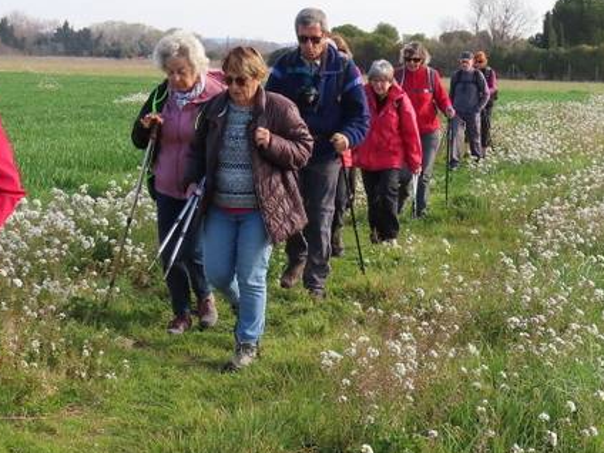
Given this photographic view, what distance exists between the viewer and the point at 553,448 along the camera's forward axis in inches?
168

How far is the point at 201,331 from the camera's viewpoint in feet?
22.8

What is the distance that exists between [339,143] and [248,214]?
4.08 feet

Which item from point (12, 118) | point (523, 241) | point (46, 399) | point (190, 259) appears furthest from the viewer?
point (12, 118)

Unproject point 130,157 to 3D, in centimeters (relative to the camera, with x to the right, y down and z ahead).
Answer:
(-301, -123, 1544)

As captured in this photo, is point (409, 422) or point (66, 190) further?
point (66, 190)

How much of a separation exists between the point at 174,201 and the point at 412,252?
3.03 m

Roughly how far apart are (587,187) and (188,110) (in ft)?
21.6

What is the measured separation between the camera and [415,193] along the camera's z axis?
36.0 feet

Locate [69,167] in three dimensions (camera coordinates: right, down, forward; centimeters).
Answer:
(-368, -95, 1396)

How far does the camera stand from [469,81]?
47.3 feet

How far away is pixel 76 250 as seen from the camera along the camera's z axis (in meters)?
8.19

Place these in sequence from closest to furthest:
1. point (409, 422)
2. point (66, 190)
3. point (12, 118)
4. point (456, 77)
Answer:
point (409, 422) → point (66, 190) → point (456, 77) → point (12, 118)

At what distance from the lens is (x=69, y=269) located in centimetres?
782

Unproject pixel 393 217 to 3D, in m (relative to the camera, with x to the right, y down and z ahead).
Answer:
(1.04, -0.10, 9.36)

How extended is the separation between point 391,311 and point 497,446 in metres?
2.87

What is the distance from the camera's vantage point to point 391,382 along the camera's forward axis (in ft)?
15.9

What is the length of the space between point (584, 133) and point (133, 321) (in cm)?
1470

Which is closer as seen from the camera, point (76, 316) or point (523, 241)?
point (76, 316)

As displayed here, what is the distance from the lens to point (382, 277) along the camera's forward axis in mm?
8185

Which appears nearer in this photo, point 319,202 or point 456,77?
point 319,202

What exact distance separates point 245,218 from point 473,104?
31.2 ft

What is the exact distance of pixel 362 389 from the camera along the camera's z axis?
4.85m
